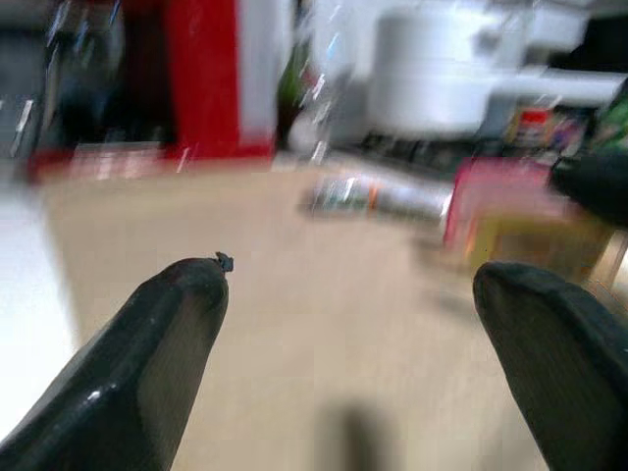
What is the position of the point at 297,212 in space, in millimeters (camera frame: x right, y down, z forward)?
(-19, -21, 371)

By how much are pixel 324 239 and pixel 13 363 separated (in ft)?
0.67

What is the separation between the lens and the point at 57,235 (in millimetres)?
294

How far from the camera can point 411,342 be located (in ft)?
0.63

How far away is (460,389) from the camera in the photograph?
0.17 metres

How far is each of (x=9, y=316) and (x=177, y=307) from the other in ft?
0.60

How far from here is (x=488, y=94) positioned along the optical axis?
604 mm

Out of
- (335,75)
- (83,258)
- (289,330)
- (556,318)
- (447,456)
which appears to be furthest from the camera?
(335,75)

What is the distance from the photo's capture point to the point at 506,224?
0.23 meters

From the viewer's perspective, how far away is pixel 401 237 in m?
0.32

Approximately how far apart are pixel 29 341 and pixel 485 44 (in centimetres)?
61.5

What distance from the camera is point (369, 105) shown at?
2.139 ft

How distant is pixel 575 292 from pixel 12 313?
240 mm

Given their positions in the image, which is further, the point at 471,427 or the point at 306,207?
the point at 306,207

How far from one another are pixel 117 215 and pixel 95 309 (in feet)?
0.50

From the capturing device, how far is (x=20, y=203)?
36.2cm

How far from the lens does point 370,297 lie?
0.759 feet

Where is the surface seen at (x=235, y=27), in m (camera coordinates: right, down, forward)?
(-0.083, -0.209, 0.400)

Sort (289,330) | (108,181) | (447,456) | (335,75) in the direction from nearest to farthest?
(447,456), (289,330), (108,181), (335,75)

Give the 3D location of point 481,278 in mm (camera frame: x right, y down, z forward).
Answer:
(40, 10, 98)

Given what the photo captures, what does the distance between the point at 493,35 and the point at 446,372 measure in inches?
21.17

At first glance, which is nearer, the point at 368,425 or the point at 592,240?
the point at 368,425

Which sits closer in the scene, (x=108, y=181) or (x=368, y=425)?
(x=368, y=425)
